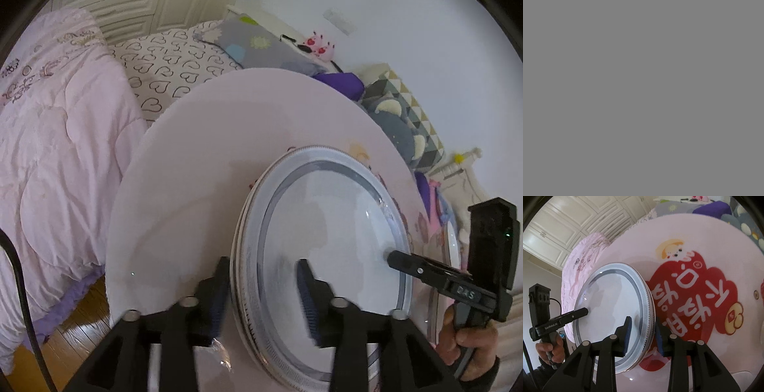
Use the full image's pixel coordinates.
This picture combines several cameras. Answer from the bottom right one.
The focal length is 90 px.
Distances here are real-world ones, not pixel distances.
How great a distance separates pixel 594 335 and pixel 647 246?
0.23 m

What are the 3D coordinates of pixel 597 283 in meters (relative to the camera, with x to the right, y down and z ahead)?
(-0.095, -0.026, 0.183)

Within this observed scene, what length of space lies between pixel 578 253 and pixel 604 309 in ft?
3.04

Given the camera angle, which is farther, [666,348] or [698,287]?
[698,287]

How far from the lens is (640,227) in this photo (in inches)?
9.03

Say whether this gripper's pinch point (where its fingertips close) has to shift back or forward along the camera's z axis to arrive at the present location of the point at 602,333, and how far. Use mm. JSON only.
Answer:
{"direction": "forward", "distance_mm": 31}

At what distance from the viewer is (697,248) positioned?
13.5cm

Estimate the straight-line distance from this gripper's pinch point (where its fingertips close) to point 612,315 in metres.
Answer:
0.06

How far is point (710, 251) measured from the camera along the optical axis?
121mm

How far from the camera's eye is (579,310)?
17.0 centimetres

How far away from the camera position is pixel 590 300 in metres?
0.19

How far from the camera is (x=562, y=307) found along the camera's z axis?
2.002 feet

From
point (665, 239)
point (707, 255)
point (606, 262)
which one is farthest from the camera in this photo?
point (606, 262)

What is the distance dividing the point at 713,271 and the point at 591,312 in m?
0.25

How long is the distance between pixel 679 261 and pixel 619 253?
15.8cm

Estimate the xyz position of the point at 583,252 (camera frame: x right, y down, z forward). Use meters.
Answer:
(-0.547, -0.403, 0.677)

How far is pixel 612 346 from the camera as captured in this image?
0.07 metres

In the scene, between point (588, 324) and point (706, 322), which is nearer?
point (706, 322)

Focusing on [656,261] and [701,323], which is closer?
[701,323]

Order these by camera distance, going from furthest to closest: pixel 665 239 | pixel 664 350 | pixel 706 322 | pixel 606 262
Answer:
1. pixel 606 262
2. pixel 665 239
3. pixel 706 322
4. pixel 664 350

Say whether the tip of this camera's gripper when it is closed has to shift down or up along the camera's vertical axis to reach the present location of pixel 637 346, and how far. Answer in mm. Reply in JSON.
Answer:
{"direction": "down", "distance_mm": 24}

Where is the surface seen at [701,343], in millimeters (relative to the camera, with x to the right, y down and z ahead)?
(53, 43, 62)

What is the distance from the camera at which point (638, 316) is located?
125 mm

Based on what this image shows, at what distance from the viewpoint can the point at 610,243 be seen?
675 millimetres

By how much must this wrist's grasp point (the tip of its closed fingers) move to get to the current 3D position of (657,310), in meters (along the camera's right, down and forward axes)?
(0.023, -0.014, 0.009)

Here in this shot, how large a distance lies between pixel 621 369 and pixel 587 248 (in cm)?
93.5

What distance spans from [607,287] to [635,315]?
0.277ft
